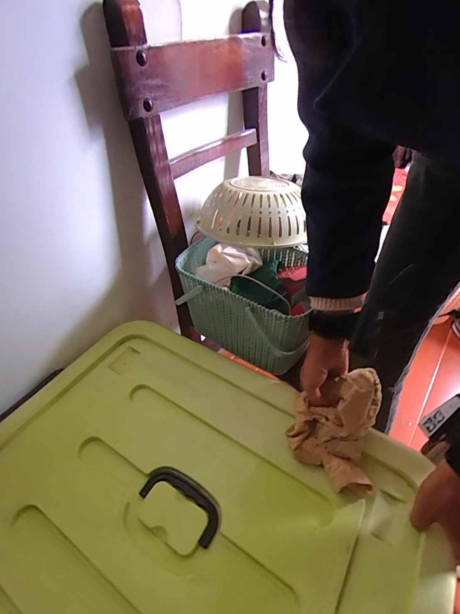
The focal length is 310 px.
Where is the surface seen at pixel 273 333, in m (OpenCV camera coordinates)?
(0.070, 0.043, 0.497)

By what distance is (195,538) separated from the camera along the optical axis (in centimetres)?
41.0

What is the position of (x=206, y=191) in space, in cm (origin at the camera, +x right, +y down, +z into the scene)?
(-5.4, -26.1, 70.6)

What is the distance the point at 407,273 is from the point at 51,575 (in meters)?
0.593

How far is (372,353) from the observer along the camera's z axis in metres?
0.419

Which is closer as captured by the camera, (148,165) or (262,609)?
(262,609)

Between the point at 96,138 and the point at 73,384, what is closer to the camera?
the point at 96,138

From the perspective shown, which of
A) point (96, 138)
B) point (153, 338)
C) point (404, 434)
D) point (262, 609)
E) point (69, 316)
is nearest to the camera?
point (262, 609)

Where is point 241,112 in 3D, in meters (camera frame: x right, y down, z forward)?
(0.025, -0.423, 0.679)

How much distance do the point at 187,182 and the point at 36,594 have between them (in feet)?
2.250

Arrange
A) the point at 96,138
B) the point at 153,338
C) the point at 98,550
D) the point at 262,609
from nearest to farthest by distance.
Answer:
1. the point at 262,609
2. the point at 98,550
3. the point at 96,138
4. the point at 153,338

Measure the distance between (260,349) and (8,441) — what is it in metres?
0.424

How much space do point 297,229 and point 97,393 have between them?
1.548ft

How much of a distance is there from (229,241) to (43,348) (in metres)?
0.367

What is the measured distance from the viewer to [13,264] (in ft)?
1.137

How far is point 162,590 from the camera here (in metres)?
0.381

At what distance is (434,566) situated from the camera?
367mm

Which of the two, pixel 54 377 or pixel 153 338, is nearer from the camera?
pixel 54 377

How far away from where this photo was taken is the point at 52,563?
401mm

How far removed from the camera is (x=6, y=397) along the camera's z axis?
51.5cm

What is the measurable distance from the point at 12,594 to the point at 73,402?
24.5 cm

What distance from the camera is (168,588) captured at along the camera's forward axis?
0.382 metres

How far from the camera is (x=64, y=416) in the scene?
525 mm
